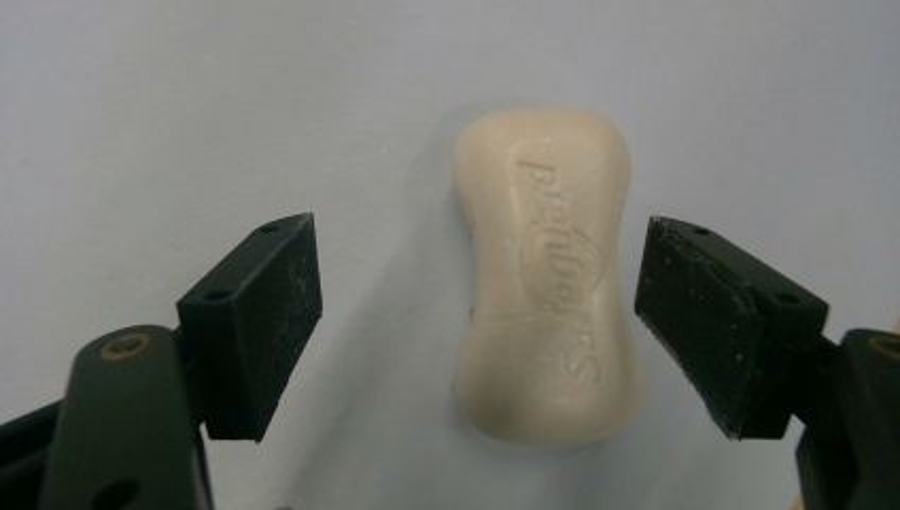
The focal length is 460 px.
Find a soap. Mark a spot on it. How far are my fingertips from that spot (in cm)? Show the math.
Where the fingertips would meet: at (470, 235), depth ≈ 10.8 cm
Soap: at (548, 368), depth ≈ 11.5 cm
Forward = object depth − fingertip depth = 11.5 − 10.8 = 0.7 cm
Right of the fingertips ≈ 2.0 cm
Down from the fingertips ≈ 3.3 cm
Straight-line distance = √(forward² + right² + down²) = √(0.7² + 2.0² + 3.3²) = 3.9 cm
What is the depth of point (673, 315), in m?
0.094
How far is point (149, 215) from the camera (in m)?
0.146
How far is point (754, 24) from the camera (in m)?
0.163
